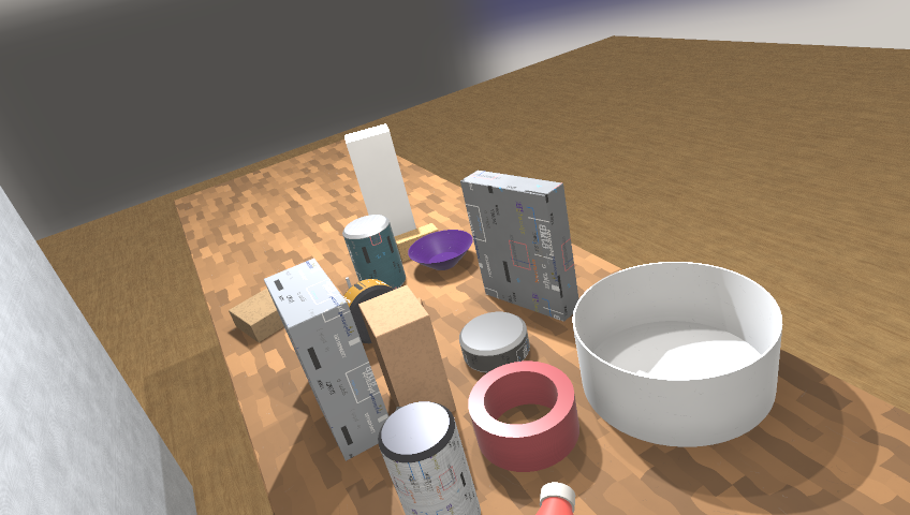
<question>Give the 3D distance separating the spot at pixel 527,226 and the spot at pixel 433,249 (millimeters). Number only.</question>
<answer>290</answer>
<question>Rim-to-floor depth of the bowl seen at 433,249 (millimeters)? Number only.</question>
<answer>28</answer>
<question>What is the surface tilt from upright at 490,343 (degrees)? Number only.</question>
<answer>90</answer>
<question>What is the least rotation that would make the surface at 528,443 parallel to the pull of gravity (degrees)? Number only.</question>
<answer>0</answer>
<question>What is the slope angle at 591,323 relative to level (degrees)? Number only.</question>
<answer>89</answer>
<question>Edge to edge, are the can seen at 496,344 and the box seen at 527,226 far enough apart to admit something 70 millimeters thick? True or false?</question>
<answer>false</answer>
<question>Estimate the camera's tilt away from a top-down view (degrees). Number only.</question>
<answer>61</answer>
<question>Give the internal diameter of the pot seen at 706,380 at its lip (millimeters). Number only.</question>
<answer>195</answer>
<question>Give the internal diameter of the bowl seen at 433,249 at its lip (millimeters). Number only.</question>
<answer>105</answer>
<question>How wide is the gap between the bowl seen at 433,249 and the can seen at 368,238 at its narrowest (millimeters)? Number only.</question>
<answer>14</answer>
